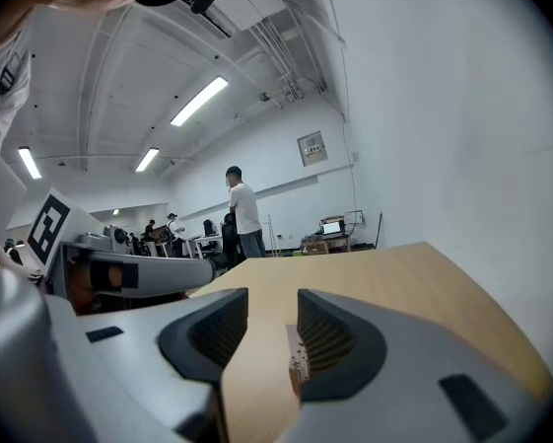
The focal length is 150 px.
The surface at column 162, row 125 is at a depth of 7.5ft.
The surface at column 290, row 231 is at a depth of 10.0ft.
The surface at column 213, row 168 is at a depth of 11.1ft.
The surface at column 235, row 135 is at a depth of 9.7ft.
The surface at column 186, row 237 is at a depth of 15.0ft.
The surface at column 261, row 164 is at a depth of 9.4ft.
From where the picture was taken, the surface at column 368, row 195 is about 6.5ft away.
